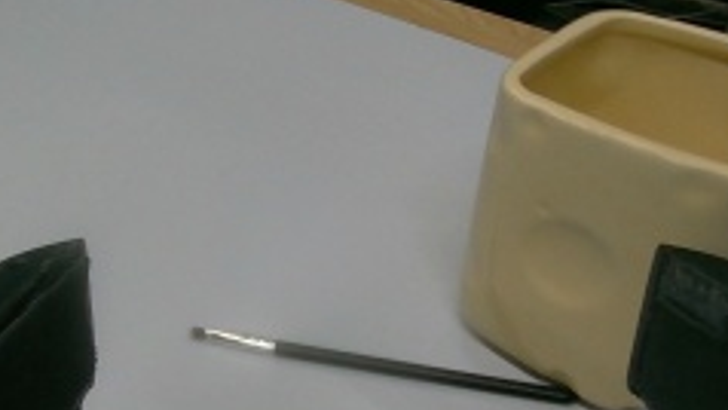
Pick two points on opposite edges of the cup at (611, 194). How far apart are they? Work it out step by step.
True size ≈ 13.1 cm
Endpoints: (512, 355), (711, 32)
Size in pixels = √((711 - 512)² + (355 - 32)²) = 379 px
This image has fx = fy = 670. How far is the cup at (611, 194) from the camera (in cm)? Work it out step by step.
Depth = focal length · true size / size in pixels = 670 · 13.1 / 379 = 23.2 cm
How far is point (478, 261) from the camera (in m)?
0.247
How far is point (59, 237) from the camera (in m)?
0.326
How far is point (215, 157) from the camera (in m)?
0.372
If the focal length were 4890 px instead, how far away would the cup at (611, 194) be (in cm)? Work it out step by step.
Depth = focal length · true size / size in pixels = 4890 · 13.1 / 379 = 169.0 cm
